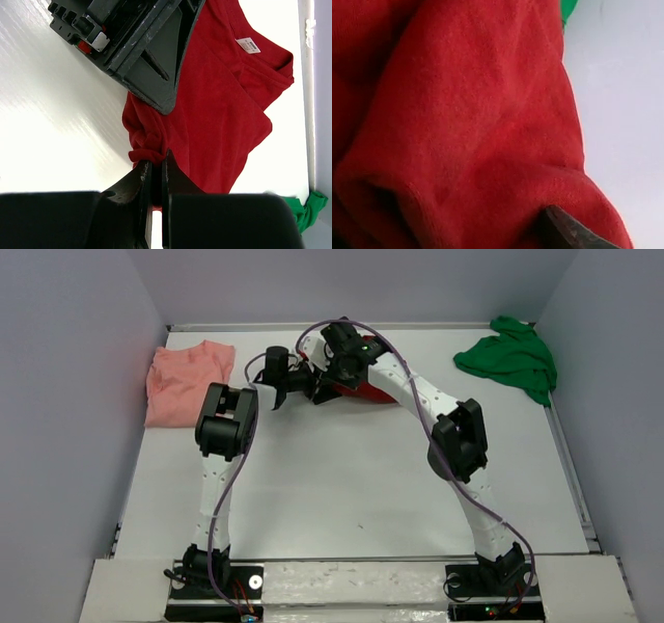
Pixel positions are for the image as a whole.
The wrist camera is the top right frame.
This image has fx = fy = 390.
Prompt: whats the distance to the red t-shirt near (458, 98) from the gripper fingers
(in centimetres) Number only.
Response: 6

